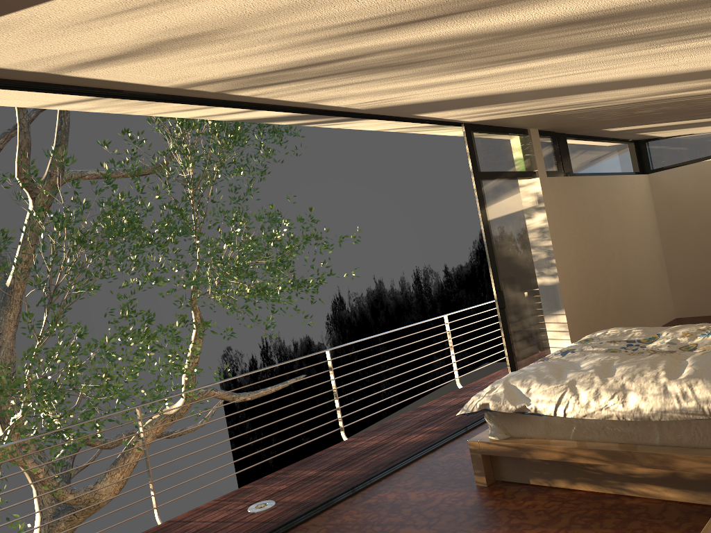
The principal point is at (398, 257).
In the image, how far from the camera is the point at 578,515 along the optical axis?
297 cm

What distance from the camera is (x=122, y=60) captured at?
8.36 ft

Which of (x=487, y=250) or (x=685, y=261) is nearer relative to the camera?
(x=487, y=250)

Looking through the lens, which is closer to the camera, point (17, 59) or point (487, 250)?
point (17, 59)

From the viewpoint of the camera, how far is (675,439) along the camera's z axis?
2.90 metres

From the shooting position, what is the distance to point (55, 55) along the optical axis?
7.95ft

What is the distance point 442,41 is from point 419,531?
237 centimetres

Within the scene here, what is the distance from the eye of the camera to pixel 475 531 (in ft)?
9.89

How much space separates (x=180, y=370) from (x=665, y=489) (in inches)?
221

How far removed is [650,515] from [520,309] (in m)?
2.80

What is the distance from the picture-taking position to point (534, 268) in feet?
19.1

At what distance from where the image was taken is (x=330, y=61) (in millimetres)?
2809

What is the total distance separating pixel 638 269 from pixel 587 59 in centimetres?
503

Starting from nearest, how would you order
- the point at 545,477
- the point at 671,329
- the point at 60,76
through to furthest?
1. the point at 60,76
2. the point at 545,477
3. the point at 671,329

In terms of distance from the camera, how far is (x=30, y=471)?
8.87 meters

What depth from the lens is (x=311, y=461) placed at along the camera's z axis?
4710 millimetres

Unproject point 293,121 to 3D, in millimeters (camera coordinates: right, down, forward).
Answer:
(-806, -1041, 4711)

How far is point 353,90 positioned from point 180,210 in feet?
18.1

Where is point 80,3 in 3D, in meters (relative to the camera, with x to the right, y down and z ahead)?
(-0.97, -0.77, 1.87)

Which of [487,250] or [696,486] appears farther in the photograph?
[487,250]

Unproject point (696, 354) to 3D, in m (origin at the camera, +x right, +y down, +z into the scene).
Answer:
(1.57, 0.51, 3.24)

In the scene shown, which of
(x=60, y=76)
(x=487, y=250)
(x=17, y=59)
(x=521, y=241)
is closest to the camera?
(x=17, y=59)

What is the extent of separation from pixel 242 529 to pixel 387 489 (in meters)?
0.88
